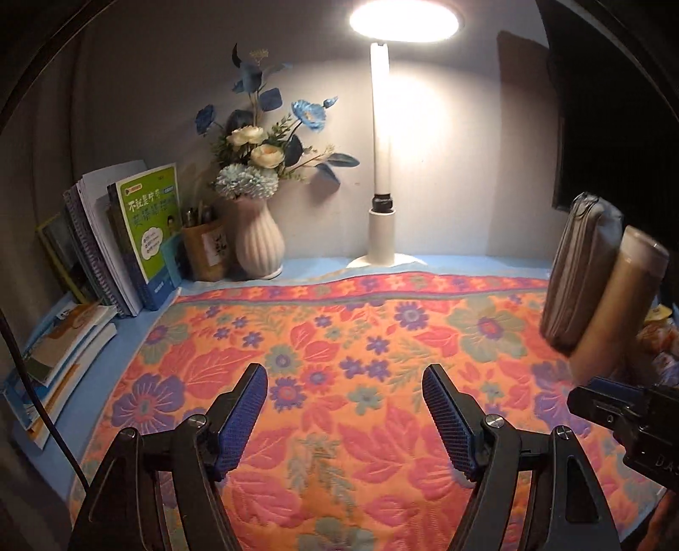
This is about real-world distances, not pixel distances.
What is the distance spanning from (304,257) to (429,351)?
1.169 ft

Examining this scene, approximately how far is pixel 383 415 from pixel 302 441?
0.265 ft

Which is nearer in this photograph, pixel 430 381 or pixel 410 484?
pixel 430 381

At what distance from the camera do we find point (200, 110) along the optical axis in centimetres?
33.5

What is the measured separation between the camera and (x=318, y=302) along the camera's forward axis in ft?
1.292

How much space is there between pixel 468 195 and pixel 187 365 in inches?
22.84

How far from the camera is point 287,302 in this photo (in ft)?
1.304

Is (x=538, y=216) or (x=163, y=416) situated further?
(x=538, y=216)

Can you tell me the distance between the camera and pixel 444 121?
38.6cm

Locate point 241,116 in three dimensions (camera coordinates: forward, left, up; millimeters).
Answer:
(350, 175, 321)

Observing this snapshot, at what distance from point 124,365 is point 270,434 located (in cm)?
25.5

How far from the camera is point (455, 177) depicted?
450mm

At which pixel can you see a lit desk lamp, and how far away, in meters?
(382, 236), 0.445 meters

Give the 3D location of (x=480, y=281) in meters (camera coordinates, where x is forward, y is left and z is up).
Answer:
(0.409, -0.241, 0.031)

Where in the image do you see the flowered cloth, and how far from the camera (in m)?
[339,338], 0.330 m

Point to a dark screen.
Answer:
(615, 105)

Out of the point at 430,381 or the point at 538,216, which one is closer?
the point at 430,381

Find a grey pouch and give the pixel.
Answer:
[581,271]

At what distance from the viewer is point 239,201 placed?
1.280 feet

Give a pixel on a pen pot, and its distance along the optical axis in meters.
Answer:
(208, 249), 0.462 meters

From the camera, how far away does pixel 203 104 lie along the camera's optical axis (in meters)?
0.361

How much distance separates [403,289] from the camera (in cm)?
38.9
